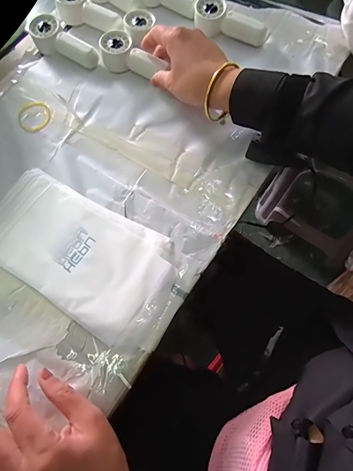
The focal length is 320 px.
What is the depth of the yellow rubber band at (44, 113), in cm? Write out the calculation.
Endpoints: (17, 117), (51, 117)
True span ≈ 4.7 cm
Apparent span = 51 - 17 = 34 px
Depth = focal length · true span / apparent span = 320 · 4.7 / 34 = 44.2 cm
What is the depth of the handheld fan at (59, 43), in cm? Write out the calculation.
Endpoints: (31, 20), (93, 69)
True span ≈ 11.6 cm
Apparent span = √((93 - 31)² + (69 - 20)²) = 79 px
Depth = focal length · true span / apparent span = 320 · 11.6 / 79 = 47.0 cm
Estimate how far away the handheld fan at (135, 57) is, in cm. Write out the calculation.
Endpoints: (99, 38), (152, 77)
True span ≈ 9.4 cm
Apparent span = √((152 - 99)² + (77 - 38)²) = 66 px
Depth = focal length · true span / apparent span = 320 · 9.4 / 66 = 45.6 cm
